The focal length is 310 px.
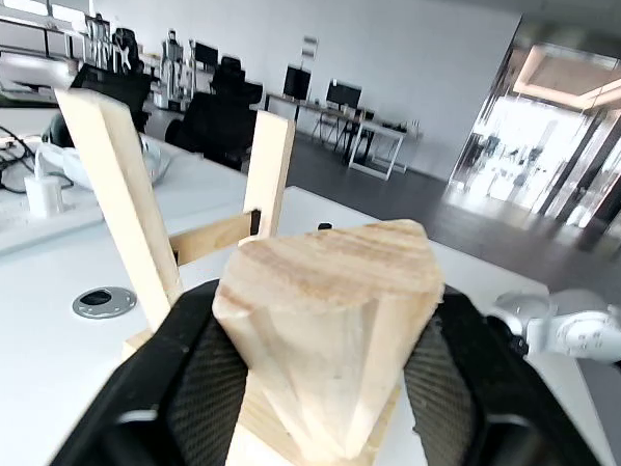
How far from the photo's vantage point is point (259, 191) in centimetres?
33.4

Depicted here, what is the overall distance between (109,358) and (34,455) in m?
0.092

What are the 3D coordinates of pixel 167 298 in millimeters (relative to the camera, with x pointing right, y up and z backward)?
(-102, -47, -224)

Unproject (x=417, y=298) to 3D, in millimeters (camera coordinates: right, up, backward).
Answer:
(21, -13, -61)

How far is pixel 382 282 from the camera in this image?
2.52 inches

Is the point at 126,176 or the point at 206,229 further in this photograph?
the point at 206,229

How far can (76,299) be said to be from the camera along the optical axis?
0.348 meters

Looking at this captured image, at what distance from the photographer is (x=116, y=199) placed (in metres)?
0.191

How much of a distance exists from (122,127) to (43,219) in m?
0.379

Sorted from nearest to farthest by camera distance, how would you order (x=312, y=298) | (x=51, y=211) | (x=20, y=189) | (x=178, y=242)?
(x=312, y=298)
(x=178, y=242)
(x=51, y=211)
(x=20, y=189)

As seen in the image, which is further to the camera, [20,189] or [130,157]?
[20,189]

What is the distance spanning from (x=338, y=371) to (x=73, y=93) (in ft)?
0.624

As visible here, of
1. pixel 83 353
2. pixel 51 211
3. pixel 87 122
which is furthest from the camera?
pixel 51 211

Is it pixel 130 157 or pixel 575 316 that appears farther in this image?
pixel 575 316

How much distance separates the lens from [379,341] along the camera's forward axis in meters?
0.065

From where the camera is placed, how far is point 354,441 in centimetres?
9.8

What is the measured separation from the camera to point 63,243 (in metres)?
0.445

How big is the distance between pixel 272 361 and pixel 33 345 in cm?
33.7

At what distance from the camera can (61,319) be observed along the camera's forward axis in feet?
1.064

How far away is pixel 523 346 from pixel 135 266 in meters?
0.359

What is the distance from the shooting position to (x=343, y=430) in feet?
0.305

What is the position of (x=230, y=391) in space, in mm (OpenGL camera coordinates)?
(-18, -36, -69)

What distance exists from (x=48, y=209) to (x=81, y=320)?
21.0 centimetres
